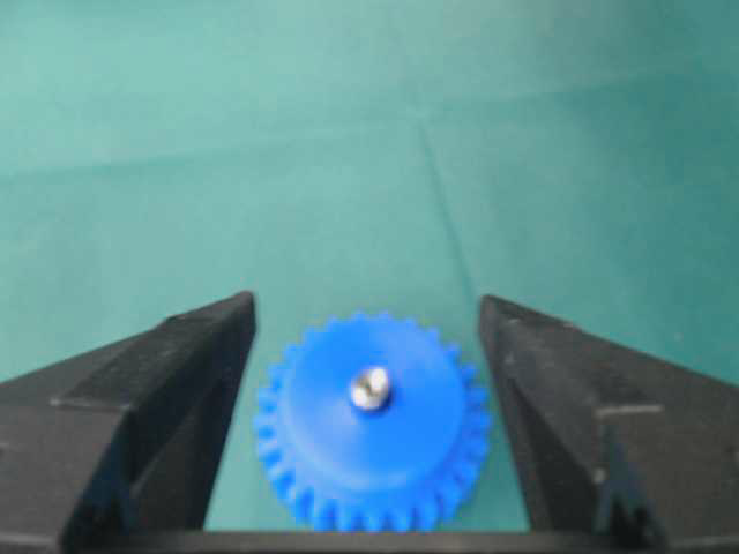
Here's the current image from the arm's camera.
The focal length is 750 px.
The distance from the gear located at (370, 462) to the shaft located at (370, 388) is 2.3 cm.
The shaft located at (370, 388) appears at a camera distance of 23.8 cm.
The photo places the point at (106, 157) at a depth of 35.2 cm.
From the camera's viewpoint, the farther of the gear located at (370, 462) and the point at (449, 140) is the point at (449, 140).
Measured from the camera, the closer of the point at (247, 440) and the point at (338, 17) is the point at (247, 440).
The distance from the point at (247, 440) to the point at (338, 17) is 23.8 cm.
